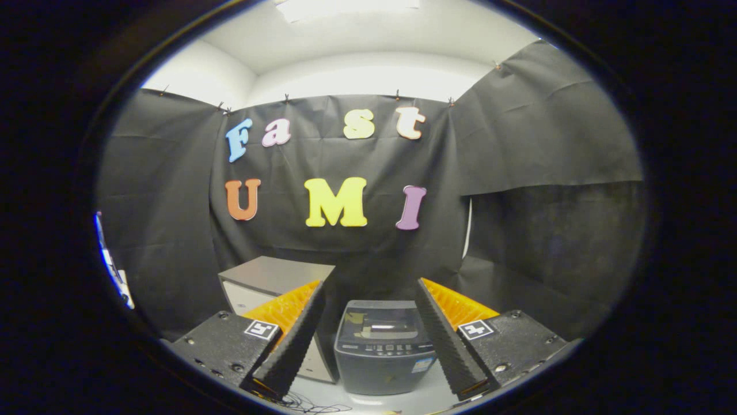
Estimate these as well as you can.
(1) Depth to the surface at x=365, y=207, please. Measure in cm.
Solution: Depth: 101.6cm.
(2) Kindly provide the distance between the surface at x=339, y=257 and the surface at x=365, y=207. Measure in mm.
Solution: About 376mm, straight-line.
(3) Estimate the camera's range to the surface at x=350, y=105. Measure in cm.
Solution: Depth: 95.3cm.
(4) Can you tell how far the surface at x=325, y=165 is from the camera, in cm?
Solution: Somewhere near 97.5cm.
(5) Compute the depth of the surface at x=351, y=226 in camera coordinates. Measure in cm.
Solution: That's 101.8cm.
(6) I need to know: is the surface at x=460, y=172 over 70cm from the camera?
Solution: Yes
